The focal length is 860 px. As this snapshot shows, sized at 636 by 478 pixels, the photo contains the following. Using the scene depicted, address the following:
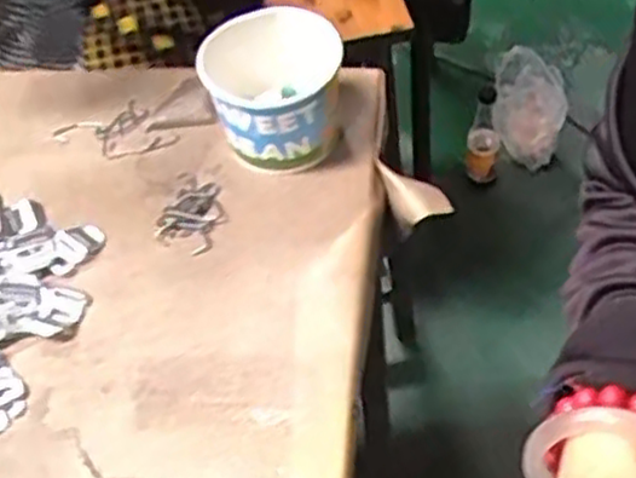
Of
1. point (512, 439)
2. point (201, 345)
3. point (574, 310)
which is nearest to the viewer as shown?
point (574, 310)

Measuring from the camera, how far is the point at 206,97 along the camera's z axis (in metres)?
0.64

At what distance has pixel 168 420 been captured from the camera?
1.593 feet

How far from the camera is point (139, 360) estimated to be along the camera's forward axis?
51.0cm

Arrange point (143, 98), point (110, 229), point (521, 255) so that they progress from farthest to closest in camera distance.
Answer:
point (521, 255) → point (143, 98) → point (110, 229)

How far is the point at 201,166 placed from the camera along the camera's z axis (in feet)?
1.98

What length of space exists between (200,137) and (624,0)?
5.704ft

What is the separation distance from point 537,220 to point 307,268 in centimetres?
108.7

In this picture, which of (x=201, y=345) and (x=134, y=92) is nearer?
(x=201, y=345)

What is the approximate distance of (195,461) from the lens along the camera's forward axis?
1.535 ft

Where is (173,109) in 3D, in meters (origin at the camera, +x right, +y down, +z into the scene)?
(-0.107, -0.096, 0.633)

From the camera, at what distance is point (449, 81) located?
72.26 inches

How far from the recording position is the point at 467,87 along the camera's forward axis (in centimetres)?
188.6

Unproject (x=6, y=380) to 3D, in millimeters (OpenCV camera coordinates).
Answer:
(-184, 83, 510)

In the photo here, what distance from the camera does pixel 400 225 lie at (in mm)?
598

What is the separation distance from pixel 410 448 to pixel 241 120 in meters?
0.85

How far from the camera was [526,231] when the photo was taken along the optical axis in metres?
1.53

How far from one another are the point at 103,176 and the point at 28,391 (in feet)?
0.56

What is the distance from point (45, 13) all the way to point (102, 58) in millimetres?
114

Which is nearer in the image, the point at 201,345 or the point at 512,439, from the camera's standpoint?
the point at 201,345

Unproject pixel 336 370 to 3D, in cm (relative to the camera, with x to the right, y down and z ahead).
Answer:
(1.1, 7.5, 49.5)

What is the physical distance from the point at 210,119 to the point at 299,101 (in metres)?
0.12

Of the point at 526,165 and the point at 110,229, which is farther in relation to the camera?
the point at 526,165
